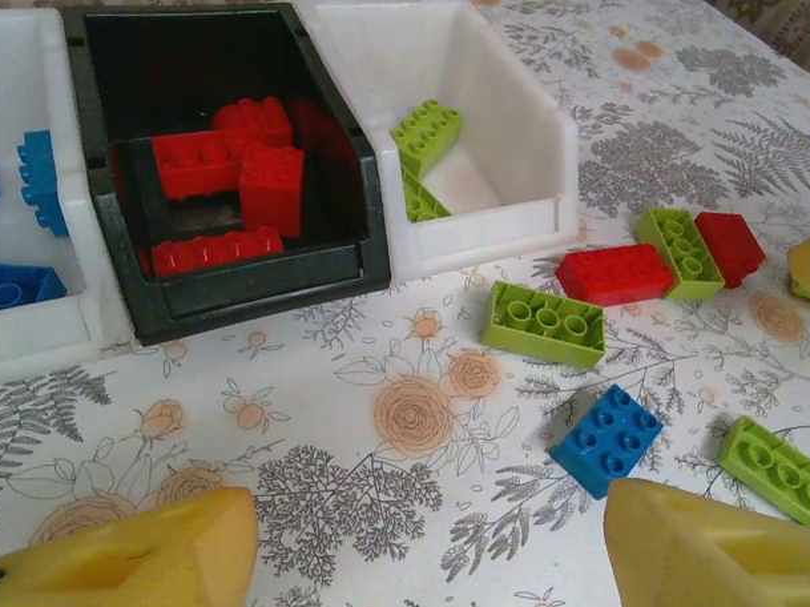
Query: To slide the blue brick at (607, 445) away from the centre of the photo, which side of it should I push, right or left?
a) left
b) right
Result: a)
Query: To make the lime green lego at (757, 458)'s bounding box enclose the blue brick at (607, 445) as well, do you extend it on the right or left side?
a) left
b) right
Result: a)
